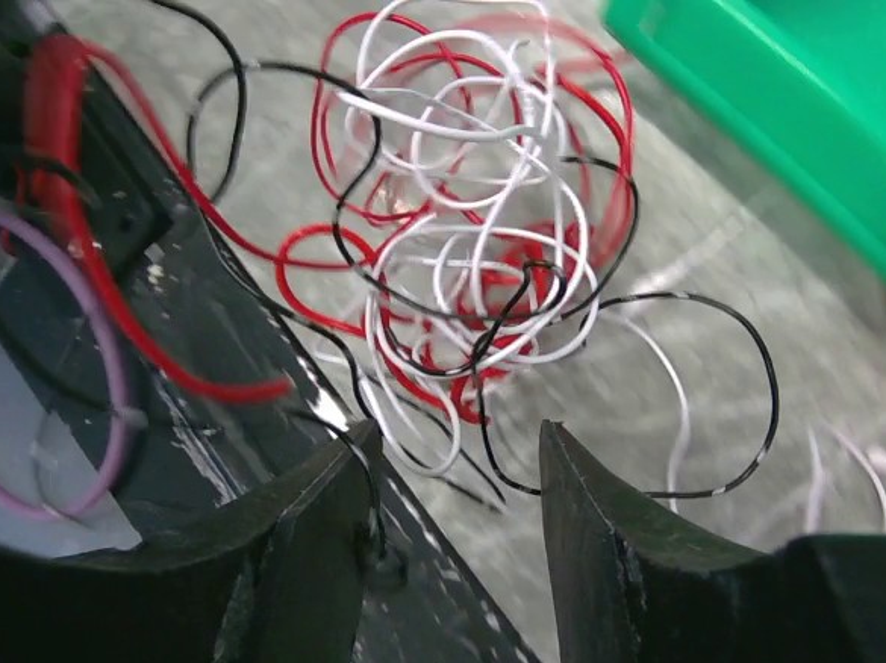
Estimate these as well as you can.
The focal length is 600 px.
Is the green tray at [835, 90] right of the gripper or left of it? Right.
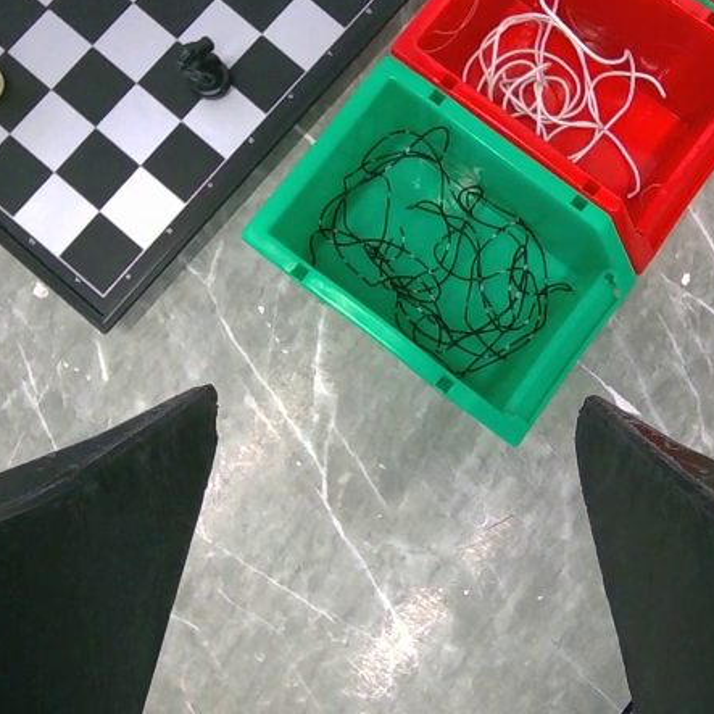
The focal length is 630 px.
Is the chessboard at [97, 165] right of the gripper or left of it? Left.
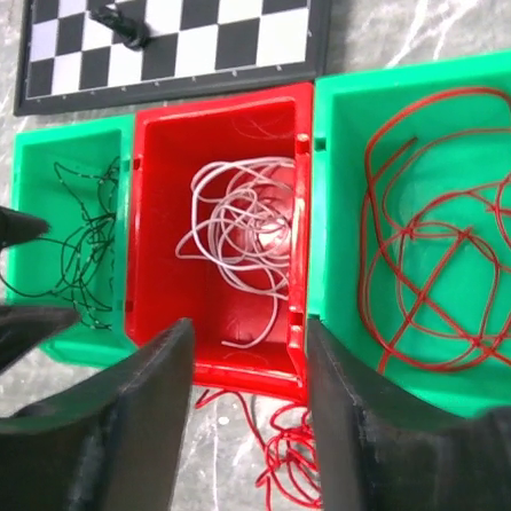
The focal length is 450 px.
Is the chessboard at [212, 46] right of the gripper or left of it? Left.
